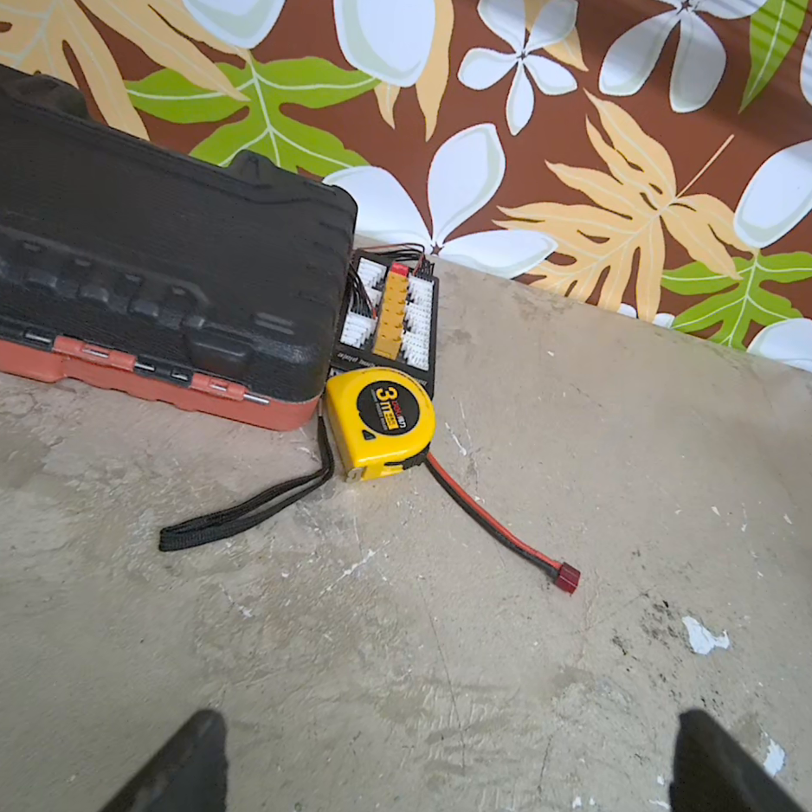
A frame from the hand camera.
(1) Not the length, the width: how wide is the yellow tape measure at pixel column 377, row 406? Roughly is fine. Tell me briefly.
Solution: Around 6 cm across.
